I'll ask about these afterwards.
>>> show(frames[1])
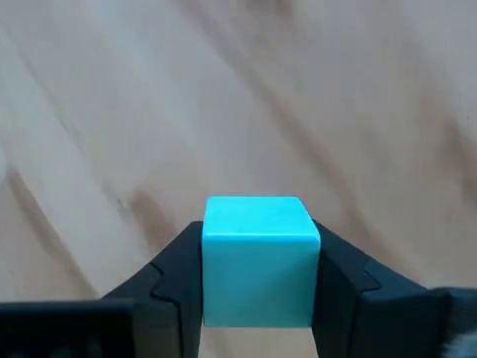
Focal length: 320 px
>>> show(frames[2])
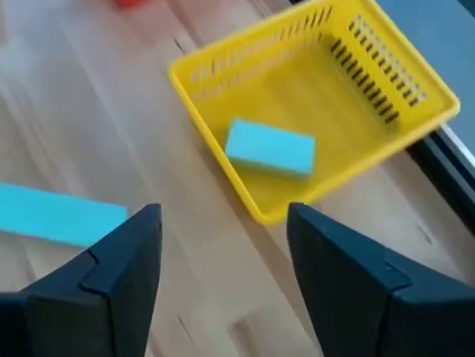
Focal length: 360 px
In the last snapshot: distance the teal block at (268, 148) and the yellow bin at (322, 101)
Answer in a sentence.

The teal block at (268, 148) and the yellow bin at (322, 101) sit about 71 millimeters from each other.

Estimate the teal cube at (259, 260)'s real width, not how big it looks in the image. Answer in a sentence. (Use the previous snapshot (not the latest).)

The teal cube at (259, 260) is roughly 29 millimeters across.

